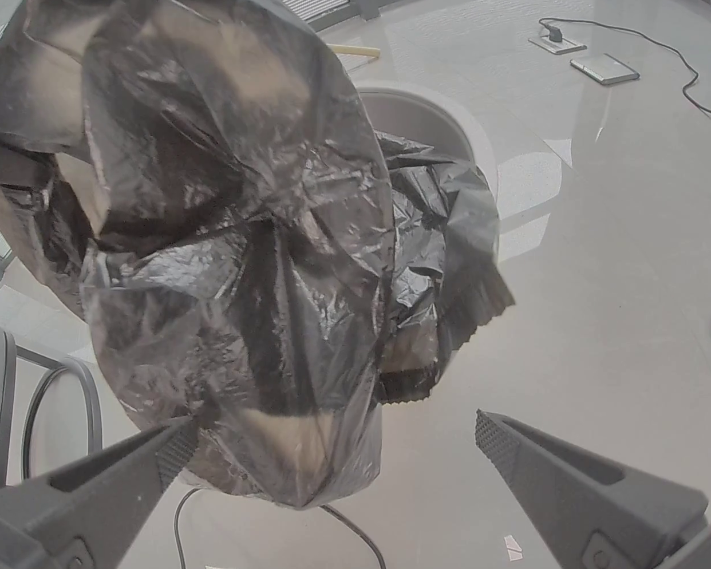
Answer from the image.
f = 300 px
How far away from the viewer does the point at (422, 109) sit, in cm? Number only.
18.1
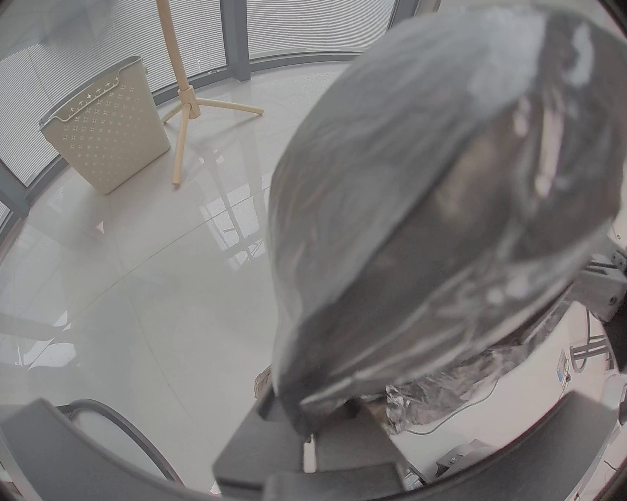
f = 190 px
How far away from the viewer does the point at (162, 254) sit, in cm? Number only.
42.8
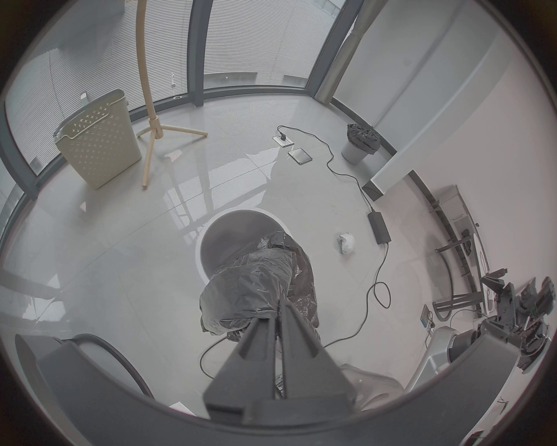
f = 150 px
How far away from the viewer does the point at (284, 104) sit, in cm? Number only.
123.0
